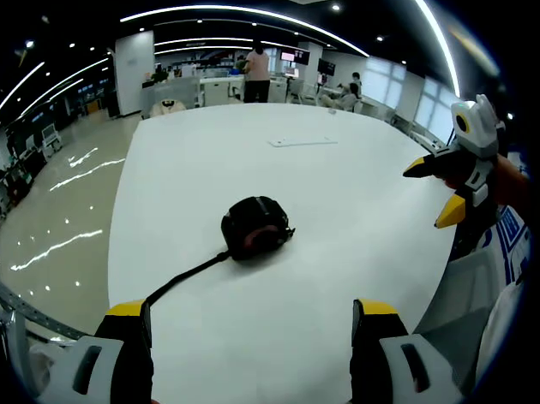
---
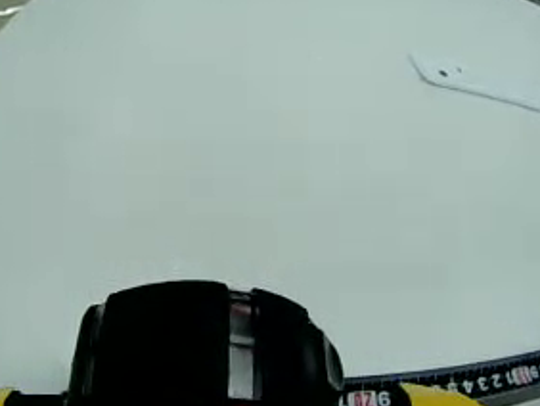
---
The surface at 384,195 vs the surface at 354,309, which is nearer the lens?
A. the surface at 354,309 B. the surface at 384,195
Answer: A. the surface at 354,309
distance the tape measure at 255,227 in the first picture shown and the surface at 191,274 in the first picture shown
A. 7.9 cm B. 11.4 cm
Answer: B. 11.4 cm
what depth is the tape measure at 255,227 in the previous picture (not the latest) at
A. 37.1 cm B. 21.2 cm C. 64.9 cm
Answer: B. 21.2 cm
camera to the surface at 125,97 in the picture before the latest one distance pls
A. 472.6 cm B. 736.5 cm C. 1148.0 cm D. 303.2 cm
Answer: D. 303.2 cm
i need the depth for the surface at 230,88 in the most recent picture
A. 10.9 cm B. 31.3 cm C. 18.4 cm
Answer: B. 31.3 cm
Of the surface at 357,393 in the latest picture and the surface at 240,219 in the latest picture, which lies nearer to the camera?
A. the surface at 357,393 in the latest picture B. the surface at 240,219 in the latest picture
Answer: A. the surface at 357,393 in the latest picture
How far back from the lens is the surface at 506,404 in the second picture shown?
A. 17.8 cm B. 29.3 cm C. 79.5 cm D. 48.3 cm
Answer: A. 17.8 cm
